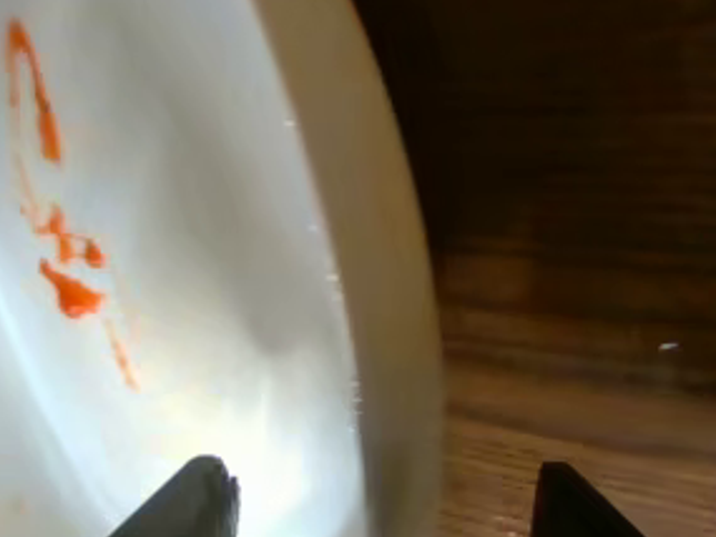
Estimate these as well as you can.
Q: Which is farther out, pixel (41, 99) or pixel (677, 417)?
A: Pixel (41, 99) lies farther out.
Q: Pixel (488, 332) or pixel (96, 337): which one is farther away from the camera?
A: Pixel (96, 337) is the farther one.
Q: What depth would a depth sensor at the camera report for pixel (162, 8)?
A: I'd estimate 13 cm.
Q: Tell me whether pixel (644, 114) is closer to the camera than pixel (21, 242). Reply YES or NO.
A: YES.
